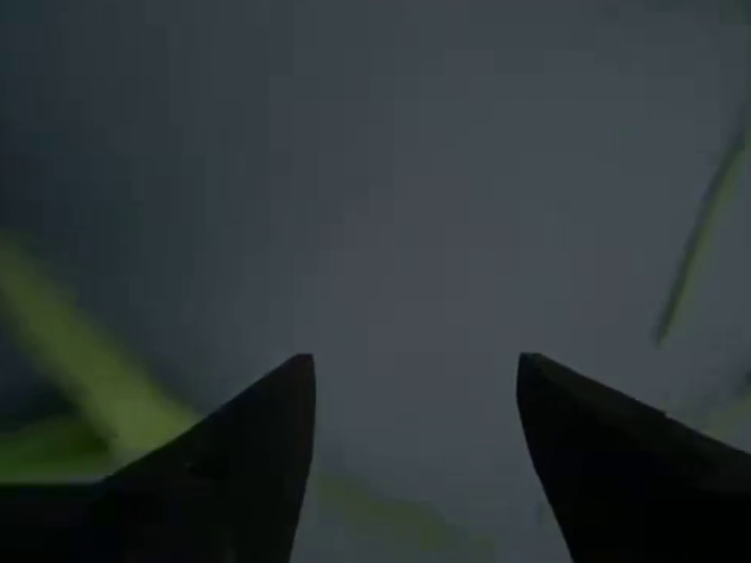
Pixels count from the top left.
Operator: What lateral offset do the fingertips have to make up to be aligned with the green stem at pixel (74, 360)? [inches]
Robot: left: 3.7 inches
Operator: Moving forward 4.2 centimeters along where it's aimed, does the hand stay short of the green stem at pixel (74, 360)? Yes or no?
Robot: no
